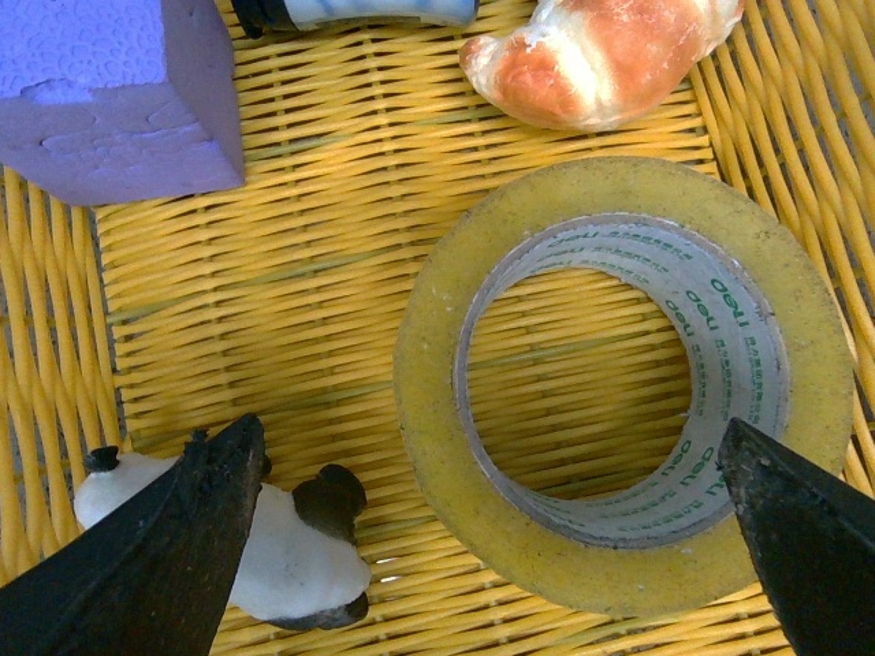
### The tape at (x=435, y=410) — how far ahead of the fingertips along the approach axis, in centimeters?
approx. 2.5 cm

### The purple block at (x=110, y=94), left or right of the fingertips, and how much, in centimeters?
8.8 cm to the left

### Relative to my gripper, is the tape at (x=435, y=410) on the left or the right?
left

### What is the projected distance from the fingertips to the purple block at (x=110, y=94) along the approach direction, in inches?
approx. 2.4 in

